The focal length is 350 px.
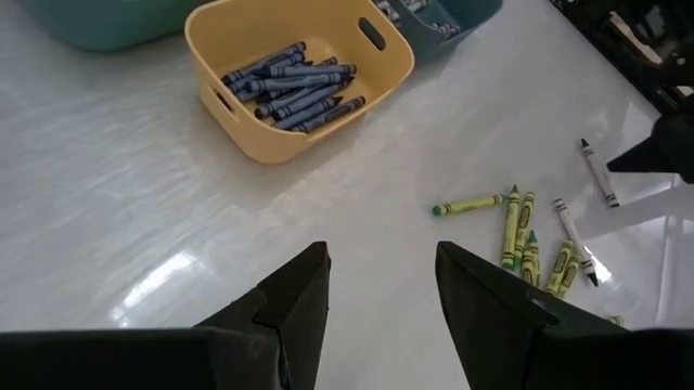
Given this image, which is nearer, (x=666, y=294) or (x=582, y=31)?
(x=666, y=294)

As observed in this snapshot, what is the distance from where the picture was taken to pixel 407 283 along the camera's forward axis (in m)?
0.27

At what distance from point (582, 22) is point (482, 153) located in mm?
406

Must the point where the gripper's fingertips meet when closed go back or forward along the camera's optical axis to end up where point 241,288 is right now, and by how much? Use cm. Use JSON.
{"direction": "forward", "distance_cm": 10.5}

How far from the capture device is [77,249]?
18.8cm

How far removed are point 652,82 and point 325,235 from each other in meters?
0.64

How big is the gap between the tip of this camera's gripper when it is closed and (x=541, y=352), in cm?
5.8

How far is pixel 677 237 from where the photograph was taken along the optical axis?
1.490 feet

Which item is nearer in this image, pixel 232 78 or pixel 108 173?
pixel 108 173

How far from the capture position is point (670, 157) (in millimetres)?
308

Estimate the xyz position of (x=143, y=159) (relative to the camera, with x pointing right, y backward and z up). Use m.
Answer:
(-0.132, -0.223, 0.025)

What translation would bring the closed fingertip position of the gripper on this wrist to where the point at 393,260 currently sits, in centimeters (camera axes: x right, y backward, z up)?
(2.3, -15.8, -2.8)

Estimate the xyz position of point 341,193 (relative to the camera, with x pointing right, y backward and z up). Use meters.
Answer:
(-0.007, -0.273, 0.004)

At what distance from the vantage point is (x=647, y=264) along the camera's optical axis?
0.41m

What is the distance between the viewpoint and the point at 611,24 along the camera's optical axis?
57.3 cm

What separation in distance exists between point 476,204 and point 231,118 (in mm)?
221

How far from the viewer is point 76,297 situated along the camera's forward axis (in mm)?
179

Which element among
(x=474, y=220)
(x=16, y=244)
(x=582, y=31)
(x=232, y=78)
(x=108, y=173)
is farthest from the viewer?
(x=582, y=31)

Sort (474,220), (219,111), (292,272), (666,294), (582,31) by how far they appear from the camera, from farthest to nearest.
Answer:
(582,31)
(666,294)
(474,220)
(219,111)
(292,272)

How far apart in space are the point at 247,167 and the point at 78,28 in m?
0.13

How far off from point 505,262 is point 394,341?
134 mm

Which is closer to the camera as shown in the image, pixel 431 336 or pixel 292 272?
pixel 292 272

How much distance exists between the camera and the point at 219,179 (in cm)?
23.9

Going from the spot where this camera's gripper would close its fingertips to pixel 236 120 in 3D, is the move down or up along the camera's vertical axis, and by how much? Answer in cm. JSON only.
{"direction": "up", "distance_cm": 6.9}

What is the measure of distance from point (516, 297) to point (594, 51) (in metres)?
0.70

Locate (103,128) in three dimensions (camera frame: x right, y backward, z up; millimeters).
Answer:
(-156, -220, 44)

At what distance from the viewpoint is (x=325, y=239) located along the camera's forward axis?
0.25m
